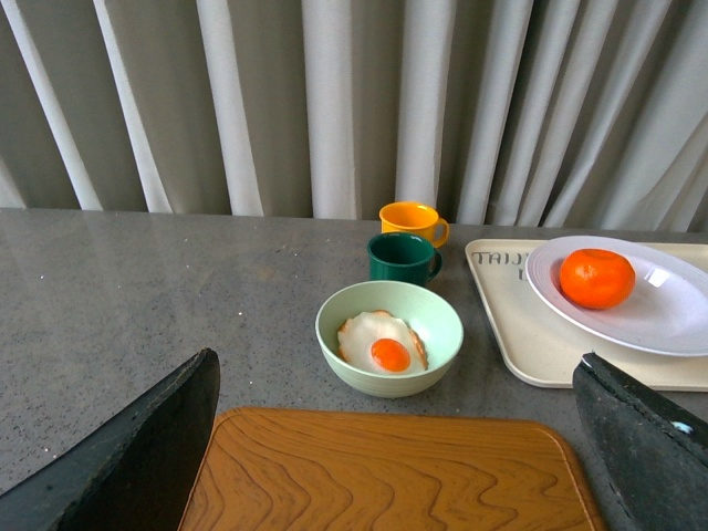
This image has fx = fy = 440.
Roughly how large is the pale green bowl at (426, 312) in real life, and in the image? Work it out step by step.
Physical span ≈ 12.5 cm
Edge pixels: (318, 339), (461, 339)
Span in the image = 461 − 318 = 143 px
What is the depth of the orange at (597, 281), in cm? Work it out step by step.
Physical span ≈ 6.7 cm
Edge pixels: (597, 249), (597, 309)
Span in the image = 309 − 249 = 60 px
Distance from the camera = focal length × physical span / span in the image = 440 × 6.7 / 60 = 49.1 cm
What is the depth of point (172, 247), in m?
0.622
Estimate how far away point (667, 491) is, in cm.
7.4
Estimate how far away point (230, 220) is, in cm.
69.7
